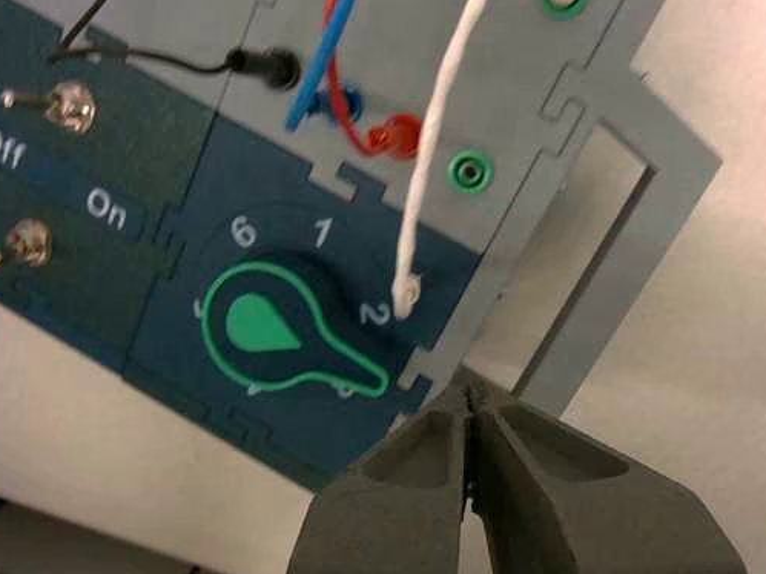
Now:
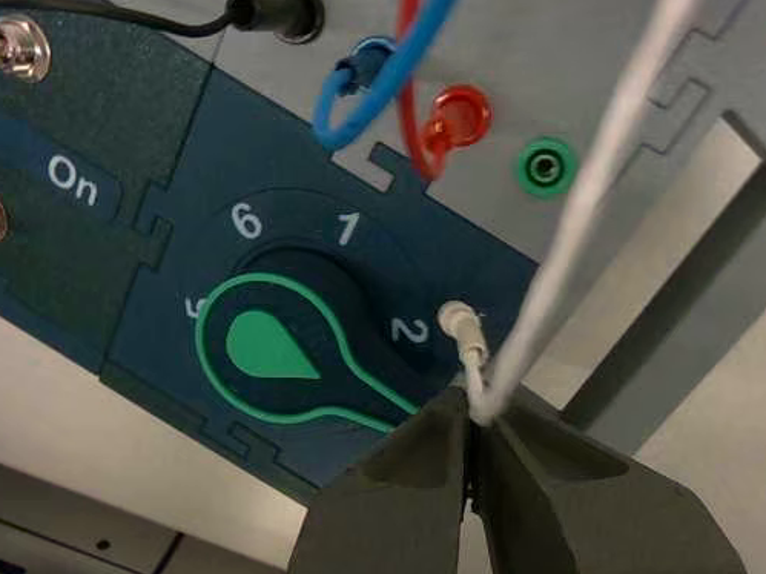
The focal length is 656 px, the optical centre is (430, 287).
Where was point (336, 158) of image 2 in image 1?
[312, 176]
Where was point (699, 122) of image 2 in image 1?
[580, 130]
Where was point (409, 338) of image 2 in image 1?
[374, 321]
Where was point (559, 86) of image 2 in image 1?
[475, 110]
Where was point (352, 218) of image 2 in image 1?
[325, 224]
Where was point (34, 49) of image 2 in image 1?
[83, 108]
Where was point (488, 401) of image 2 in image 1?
moved
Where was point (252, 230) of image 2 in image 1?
[247, 239]
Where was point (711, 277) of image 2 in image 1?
[606, 251]
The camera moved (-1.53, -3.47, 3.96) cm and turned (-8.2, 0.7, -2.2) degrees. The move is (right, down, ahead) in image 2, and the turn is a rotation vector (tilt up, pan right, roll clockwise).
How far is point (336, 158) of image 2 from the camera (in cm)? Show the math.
Same point in image 1: (312, 176)
Lens distortion: small
Corrected for the turn = (312, 176) rotated by (8.2, -0.7, 2.2) degrees = (306, 71)
Parallax in y = 71 − 158 = -87 px
Pixels from centre = 71 − 287 = -216 px
Depth = (focal length × move down − pixels from centre × move ahead) ÷ parallax = (656 × (-3.47) − (-216) × 3.96) ÷ (-87) = (-2276.32 − (-855.36)) ÷ (-87) = -1420.96 ÷ (-87) = 16.3 cm
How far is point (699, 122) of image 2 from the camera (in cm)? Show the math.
Same point in image 1: (580, 130)
Lens distortion: small
Corrected for the turn = (580, 130) rotated by (8.2, -0.7, 2.2) degrees = (586, 33)
Parallax in x = 586 − 699 = -113 px
Pixels from centre = 586 − 430 = 156 px
Depth = (focal length × move right − pixels from centre × move ahead) ÷ parallax = (656 × (-1.53) − 156 × 3.96) ÷ (-113) = (-1003.68 − 617.76) ÷ (-113) = -1621.44 ÷ (-113) = 14.3 cm
